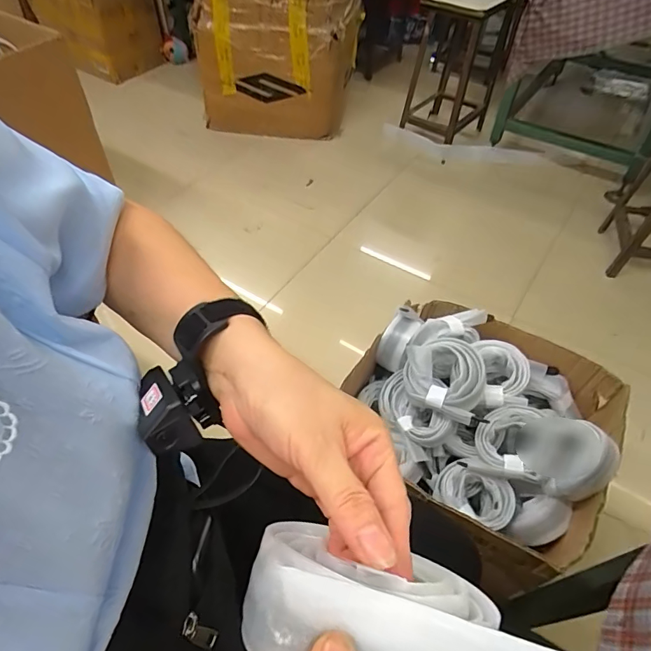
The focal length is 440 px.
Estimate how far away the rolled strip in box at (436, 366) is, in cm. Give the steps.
Endpoints: (455, 337), (455, 420)
Physical span ≈ 12.9 cm
Apparent span = 420 − 337 = 83 px
Depth = focal length × physical span / apparent span = 440 × 12.9 / 83 = 68.4 cm
